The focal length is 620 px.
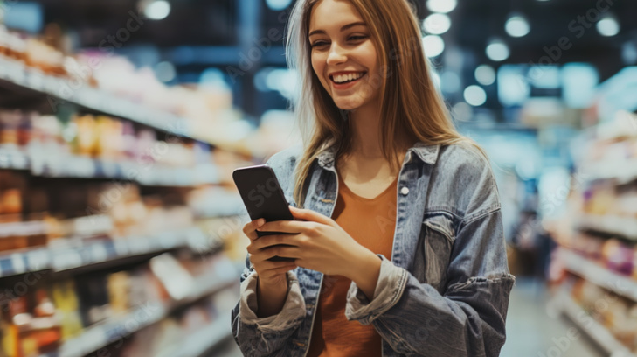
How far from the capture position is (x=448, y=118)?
4.60 ft

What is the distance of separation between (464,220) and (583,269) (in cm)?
600

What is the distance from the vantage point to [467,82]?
1929cm

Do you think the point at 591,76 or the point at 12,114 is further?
the point at 591,76

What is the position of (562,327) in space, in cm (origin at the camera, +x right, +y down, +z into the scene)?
(279, 170, 714)

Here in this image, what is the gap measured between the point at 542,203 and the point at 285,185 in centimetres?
1118

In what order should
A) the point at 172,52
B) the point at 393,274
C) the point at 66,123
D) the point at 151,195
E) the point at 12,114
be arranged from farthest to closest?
the point at 172,52, the point at 151,195, the point at 66,123, the point at 12,114, the point at 393,274

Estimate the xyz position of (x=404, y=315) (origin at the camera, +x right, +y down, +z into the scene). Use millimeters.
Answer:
(153, 244, 1116)

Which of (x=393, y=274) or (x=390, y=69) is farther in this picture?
(x=390, y=69)

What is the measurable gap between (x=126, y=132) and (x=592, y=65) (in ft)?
48.0

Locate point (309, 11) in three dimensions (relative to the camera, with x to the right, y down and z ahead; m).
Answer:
(-0.02, -0.36, 1.36)

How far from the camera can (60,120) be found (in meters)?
3.50

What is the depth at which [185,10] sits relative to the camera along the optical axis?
12358mm

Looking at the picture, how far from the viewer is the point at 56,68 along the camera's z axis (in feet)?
10.6

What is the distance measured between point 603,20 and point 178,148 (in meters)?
10.7

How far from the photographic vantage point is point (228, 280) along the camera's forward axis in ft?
21.6

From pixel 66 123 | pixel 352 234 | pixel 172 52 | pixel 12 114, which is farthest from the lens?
pixel 172 52

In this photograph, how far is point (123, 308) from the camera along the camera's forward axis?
164 inches

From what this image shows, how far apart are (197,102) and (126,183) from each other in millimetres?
1877

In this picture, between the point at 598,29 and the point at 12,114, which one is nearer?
the point at 12,114

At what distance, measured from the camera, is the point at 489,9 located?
523 inches

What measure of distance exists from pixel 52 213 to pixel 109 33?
989 cm

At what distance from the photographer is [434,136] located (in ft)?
4.43
